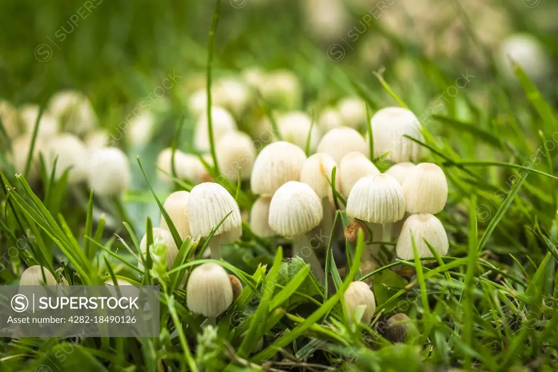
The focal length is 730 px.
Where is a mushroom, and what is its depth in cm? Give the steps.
Position in the image: (298, 219)
Edge pixels: (287, 182), (320, 279)
Apparent span = √((320 − 287)² + (279 − 182)²) = 102 px
Real span ≈ 2.4 cm
Distance = focal length × real span ÷ apparent span = 730 × 2.4 ÷ 102 = 17.2 cm
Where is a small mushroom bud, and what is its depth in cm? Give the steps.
Position in the image: (208, 291)
Edge pixels: (208, 317), (210, 263)
Apparent span = √((210 − 208)² + (317 − 263)²) = 54 px
Real span ≈ 1.1 cm
Distance = focal length × real span ÷ apparent span = 730 × 1.1 ÷ 54 = 14.9 cm
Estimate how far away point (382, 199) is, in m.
0.166
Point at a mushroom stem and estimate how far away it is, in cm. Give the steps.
Position in the image: (308, 256)
Edge pixels: (295, 237), (324, 280)
Apparent span = √((324 − 295)² + (280 − 237)²) = 52 px
Real span ≈ 1.3 cm
Distance = focal length × real span ÷ apparent span = 730 × 1.3 ÷ 52 = 18.2 cm
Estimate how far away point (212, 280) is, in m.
0.154
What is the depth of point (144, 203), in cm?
22.7
